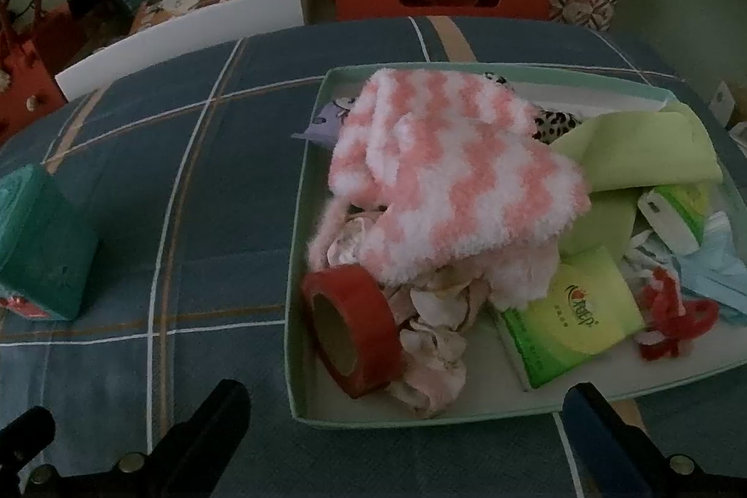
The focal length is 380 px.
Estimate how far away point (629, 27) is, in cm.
70.0
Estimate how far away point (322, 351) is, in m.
0.158
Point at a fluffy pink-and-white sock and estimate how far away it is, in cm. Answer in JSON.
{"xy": [452, 185], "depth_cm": 11.1}
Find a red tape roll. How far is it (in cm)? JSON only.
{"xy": [357, 328], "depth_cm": 12.5}
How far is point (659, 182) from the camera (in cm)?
16.9
